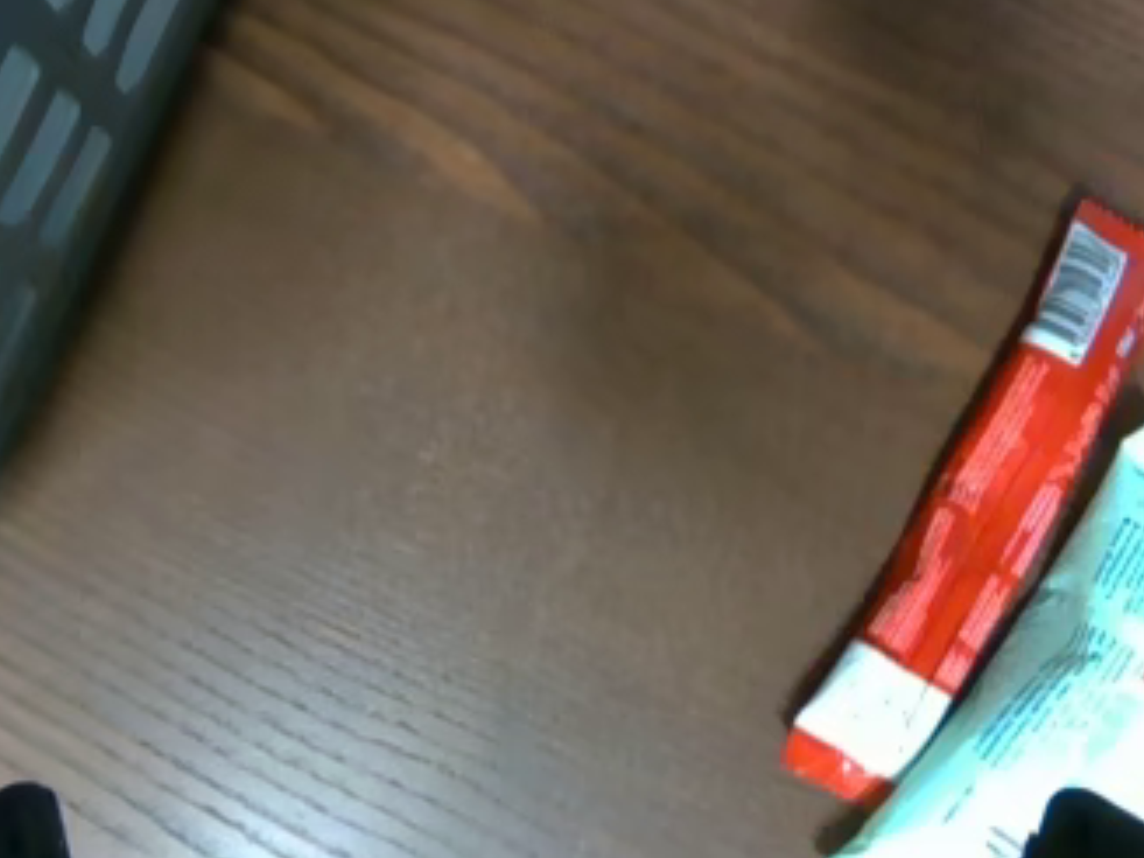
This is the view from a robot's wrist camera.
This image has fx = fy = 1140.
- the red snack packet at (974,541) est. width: 2.9 cm
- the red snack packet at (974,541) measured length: 15.5 cm
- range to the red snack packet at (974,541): 26.8 cm
